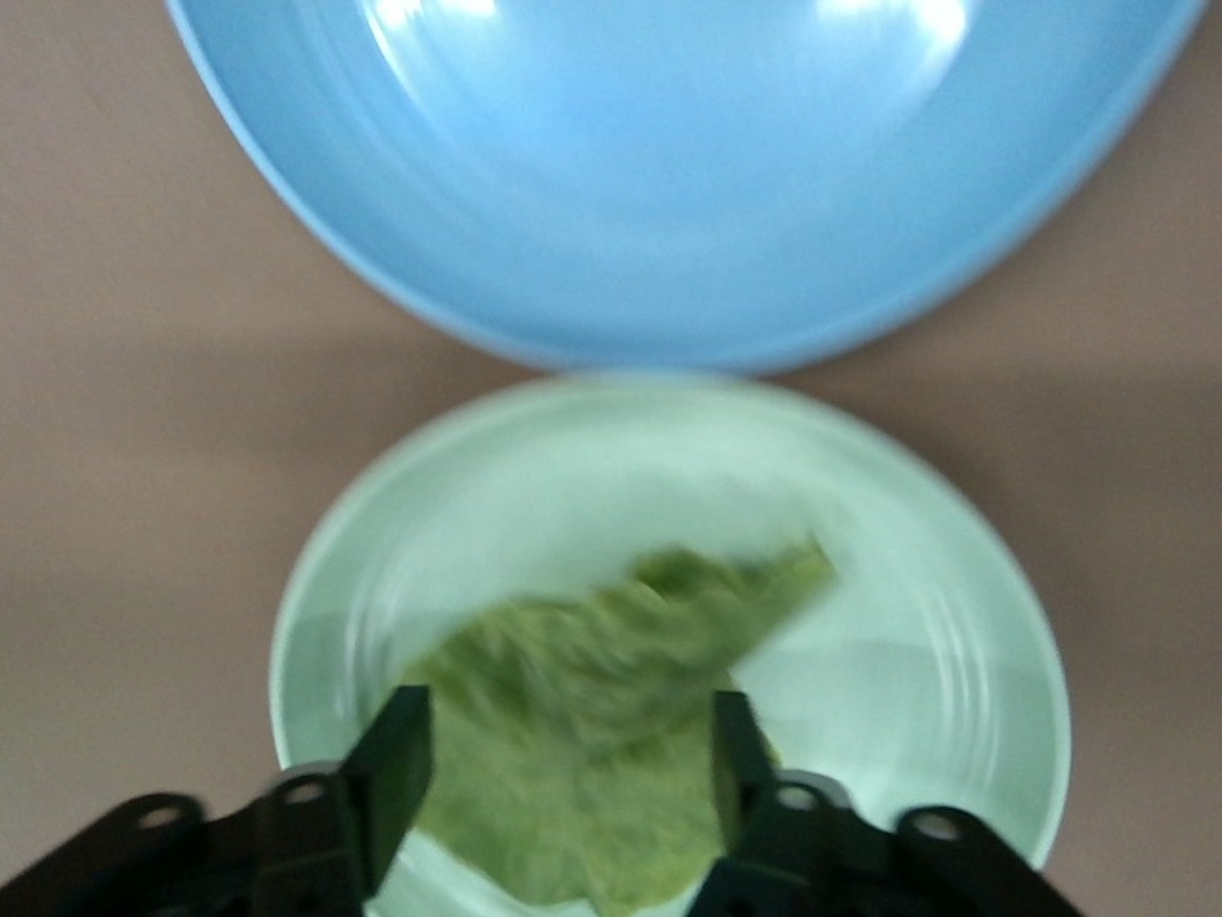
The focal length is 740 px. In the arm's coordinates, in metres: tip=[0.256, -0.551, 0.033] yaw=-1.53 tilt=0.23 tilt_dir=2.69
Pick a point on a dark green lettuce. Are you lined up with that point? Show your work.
Dark green lettuce: at (611, 660)
Where the gripper would land: (587, 681)
Gap right in the picture ≈ 0.006 m
Gap up in the picture ≈ 0.006 m
Picture right, in the arm's axes = (cos(yaw), sin(yaw)) = (cos(-1.53), sin(-1.53)) = (0.041, -0.999)
Picture up, in the arm's axes = (-sin(yaw), cos(yaw)) = (0.999, 0.041)
Move = gap right × picture right + gap up × picture up = 0.006 × (0.041, -0.999) + 0.006 × (0.999, 0.041) = (0.006, -0.006) m
Goal = tip + move = (0.256, -0.551) + (0.006, -0.006) = (0.262, -0.557) m
Length of the move = √(0.006² + (-0.006)²) = 0.008 m
Lined up (within 0.02 m)? 0.008 < 0.02, so yes
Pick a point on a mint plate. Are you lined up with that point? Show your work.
Mint plate: at (955, 631)
Where the gripper would land: (587, 681)
Gap right in the picture ≈ 0.091 m
Gap up in the picture ≈ 0.013 m
Picture right, in the arm's axes = (cos(yaw), sin(yaw)) = (cos(-1.53), sin(-1.53)) = (0.041, -0.999)
Picture up, in the arm's axes = (-sin(yaw), cos(yaw)) = (0.999, 0.041)
Move = gap right × picture right + gap up × picture up = 0.091 × (0.041, -0.999) + 0.013 × (0.999, 0.041) = (0.017, -0.090) m
Goal = tip + move = (0.256, -0.551) + (0.017, -0.090) = (0.273, -0.641) m
Length of the move = √(0.017² + (-0.090)²) = 0.092 m
Lined up (within 0.02 m)? 0.092 ≥ 0.02, so no
